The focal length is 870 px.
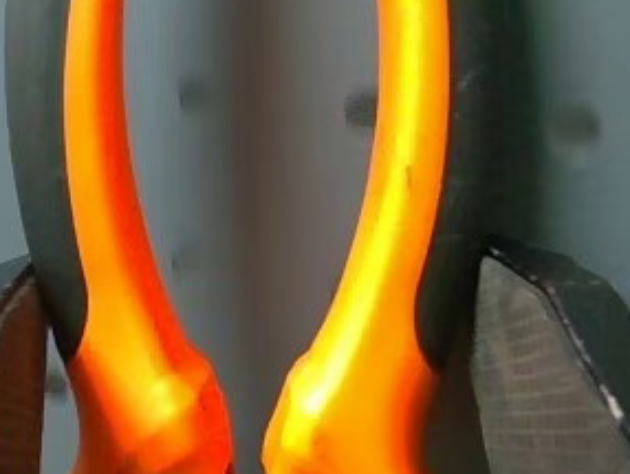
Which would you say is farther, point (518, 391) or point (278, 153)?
point (278, 153)

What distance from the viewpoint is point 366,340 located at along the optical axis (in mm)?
89

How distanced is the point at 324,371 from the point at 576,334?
0.079 ft

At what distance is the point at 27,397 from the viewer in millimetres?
81

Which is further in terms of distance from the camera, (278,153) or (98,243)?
(278,153)

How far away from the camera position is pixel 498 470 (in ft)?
0.30

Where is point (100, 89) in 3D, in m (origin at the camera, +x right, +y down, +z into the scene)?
(-0.022, -0.015, 0.085)

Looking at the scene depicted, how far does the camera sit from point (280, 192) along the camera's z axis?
0.12 metres

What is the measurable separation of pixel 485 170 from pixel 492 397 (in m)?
0.02

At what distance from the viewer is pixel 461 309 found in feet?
0.30

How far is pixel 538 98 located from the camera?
10.8 centimetres

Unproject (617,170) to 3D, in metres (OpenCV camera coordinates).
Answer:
(0.035, -0.008, 0.108)

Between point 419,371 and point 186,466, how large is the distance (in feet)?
0.08

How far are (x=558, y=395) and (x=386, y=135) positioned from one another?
2.9 centimetres

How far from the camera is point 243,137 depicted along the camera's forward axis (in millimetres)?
121

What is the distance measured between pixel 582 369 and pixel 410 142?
0.085ft

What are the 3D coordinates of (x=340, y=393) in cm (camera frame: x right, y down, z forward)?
(0.2, 1.6, 8.8)

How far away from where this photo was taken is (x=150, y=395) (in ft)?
0.29

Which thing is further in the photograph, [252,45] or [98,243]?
[252,45]

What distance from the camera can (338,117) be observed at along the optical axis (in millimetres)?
116

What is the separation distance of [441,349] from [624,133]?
0.120 feet
